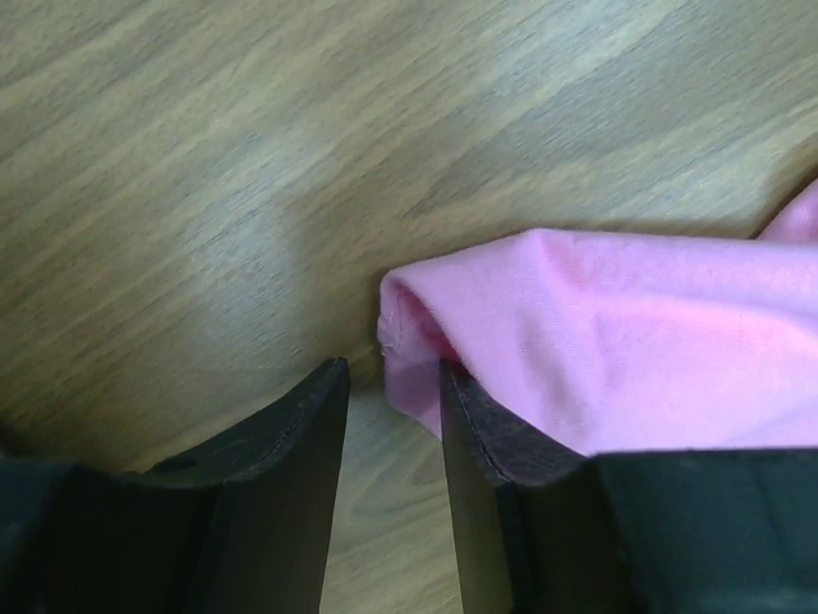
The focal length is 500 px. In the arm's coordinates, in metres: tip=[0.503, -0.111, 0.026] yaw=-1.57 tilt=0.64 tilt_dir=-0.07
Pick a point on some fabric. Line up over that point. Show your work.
Fabric: at (620, 342)
Where the gripper would land: (392, 368)
Gap right in the picture ≈ 0.066 m
Gap up in the picture ≈ 0.008 m
Picture right, in the arm's axes = (cos(yaw), sin(yaw)) = (cos(-1.57), sin(-1.57)) = (0.001, -1.000)
Picture up, in the arm's axes = (-sin(yaw), cos(yaw)) = (1.000, 0.001)
Move = gap right × picture right + gap up × picture up = 0.066 × (0.001, -1.000) + 0.008 × (1.000, 0.001) = (0.008, -0.066) m
Goal = tip + move = (0.503, -0.111) + (0.008, -0.066) = (0.511, -0.177) m
Distance to move = √(0.008² + (-0.066)²) = 0.066 m
Already lined up (within 0.02 m)? 0.066 ≥ 0.02, so no
